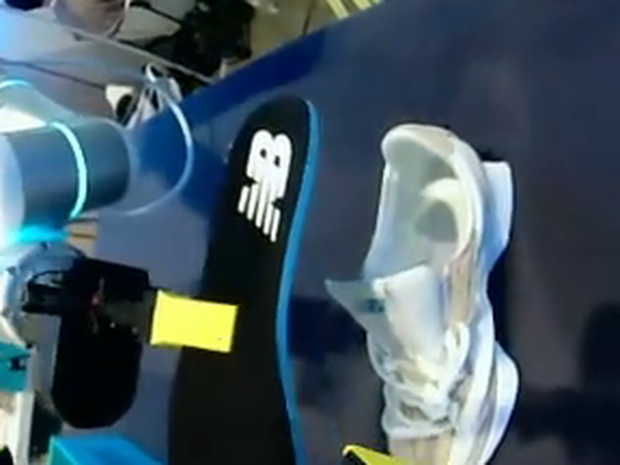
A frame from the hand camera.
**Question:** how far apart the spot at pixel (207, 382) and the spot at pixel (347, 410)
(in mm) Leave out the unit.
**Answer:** 266

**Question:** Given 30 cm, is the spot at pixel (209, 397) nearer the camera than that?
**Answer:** Yes

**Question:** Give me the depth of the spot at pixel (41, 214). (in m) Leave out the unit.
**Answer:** 0.360

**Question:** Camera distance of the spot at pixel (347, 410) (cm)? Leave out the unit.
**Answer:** 43.4

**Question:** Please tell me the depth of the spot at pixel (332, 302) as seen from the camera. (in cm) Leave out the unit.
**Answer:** 48.1

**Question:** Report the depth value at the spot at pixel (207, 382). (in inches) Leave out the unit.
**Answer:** 8.1

